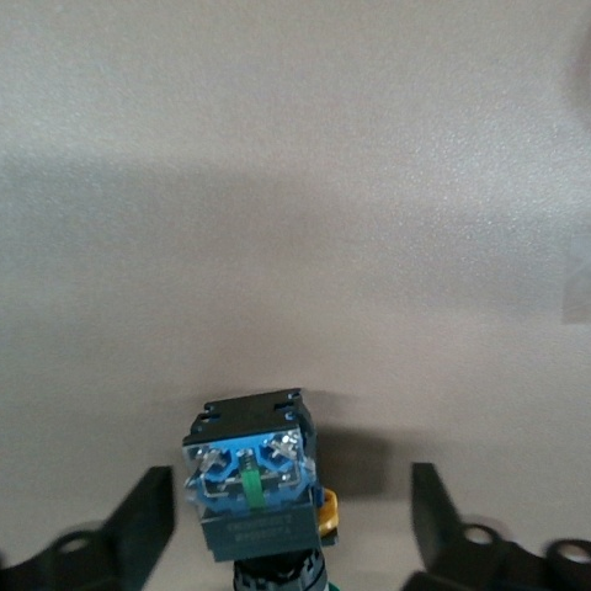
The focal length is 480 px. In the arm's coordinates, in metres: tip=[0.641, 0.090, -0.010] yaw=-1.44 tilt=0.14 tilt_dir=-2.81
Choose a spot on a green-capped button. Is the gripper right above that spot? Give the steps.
Green-capped button: pixel (248, 473)
Going straight down, the gripper lands at: (294, 481)
Offset right in the picture: about -0.012 m
Offset up in the picture: about 0.020 m
Picture right, in the arm's axes = (cos(yaw), sin(yaw)) = (cos(-1.44), sin(-1.44)) = (0.130, -0.991)
Picture up, in the arm's axes = (-sin(yaw), cos(yaw)) = (0.991, 0.130)
Move = offset right * picture right + offset up * picture up = -0.012 * (0.130, -0.991) + 0.020 * (0.991, 0.130) = (0.018, 0.014) m
Target = tip + move = (0.641, 0.090) + (0.018, 0.014) = (0.659, 0.104) m
Length of the move = sqrt(0.018^2 + 0.014^2) = 0.023 m
Lined up (within 0.02 m)? 0.023 >= 0.02, so no
